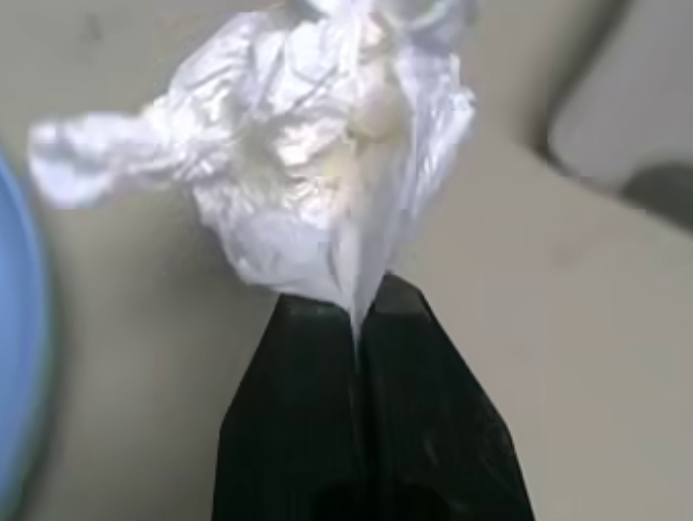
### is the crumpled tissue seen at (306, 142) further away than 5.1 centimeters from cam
yep

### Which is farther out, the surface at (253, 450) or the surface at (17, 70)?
the surface at (17, 70)

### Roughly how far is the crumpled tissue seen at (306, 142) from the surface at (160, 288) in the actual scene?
~11.0 centimeters

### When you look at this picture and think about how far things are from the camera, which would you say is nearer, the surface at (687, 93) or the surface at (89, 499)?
the surface at (89, 499)

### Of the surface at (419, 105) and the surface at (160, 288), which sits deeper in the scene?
the surface at (160, 288)

